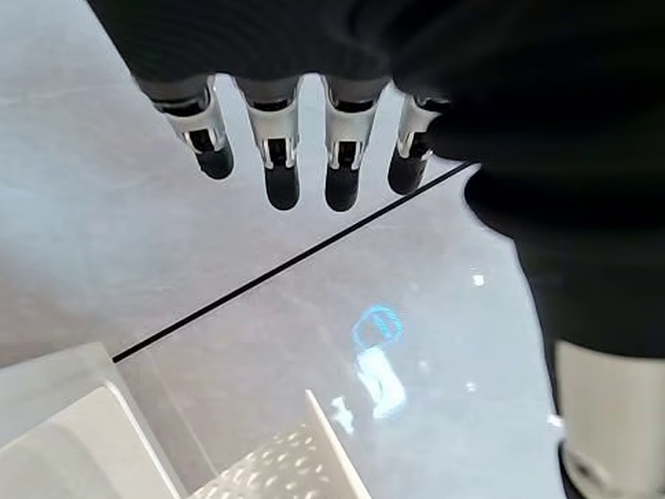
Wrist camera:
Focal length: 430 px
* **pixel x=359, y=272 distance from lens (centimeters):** 46.0
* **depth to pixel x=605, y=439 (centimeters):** 7.8
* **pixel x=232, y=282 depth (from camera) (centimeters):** 42.9
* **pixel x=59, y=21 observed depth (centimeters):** 41.5
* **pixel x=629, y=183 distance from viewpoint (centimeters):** 5.4
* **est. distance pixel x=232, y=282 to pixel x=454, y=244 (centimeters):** 24.7
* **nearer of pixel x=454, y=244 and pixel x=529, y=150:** pixel x=529, y=150
